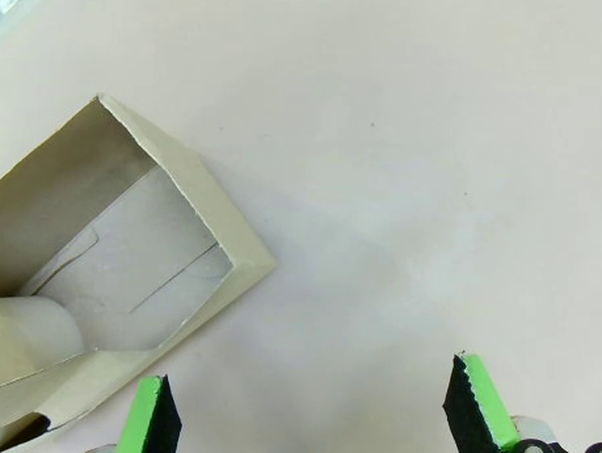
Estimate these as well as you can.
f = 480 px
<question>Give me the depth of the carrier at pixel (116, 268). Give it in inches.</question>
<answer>9.9 inches</answer>
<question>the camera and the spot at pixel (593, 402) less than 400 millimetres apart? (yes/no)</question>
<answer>yes</answer>
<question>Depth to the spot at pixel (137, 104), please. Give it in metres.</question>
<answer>0.262 metres</answer>
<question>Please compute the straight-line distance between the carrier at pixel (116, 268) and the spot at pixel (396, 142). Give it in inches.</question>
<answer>6.6 inches</answer>
